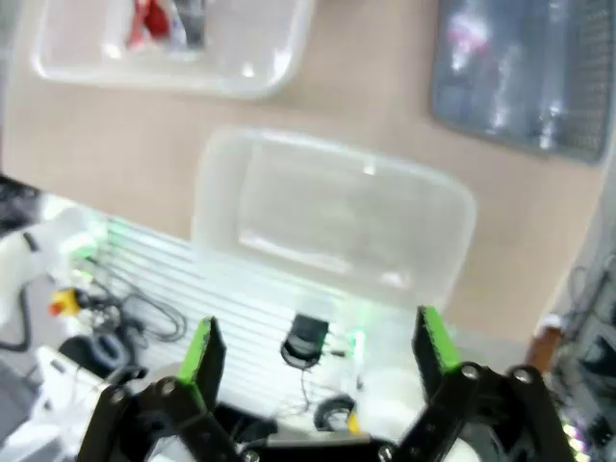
Between the spot at pixel <475, 64> and the spot at pixel <437, 295>, the one lying at greater depth is the spot at pixel <437, 295>.
The straight-line distance between the spot at pixel <475, 64> and the spot at pixel <313, 98> is 232 millimetres.
Measured from the camera, the spot at pixel <323, 236> is 510 millimetres away.
Between the spot at pixel <290, 423> and the spot at pixel <313, 98>, the one more in the foreground is the spot at pixel <313, 98>.
The estimated depth of the spot at pixel <101, 68> from the camera is 495 millimetres.
Looking through the camera, the spot at pixel <184, 23> is about 448 millimetres away.
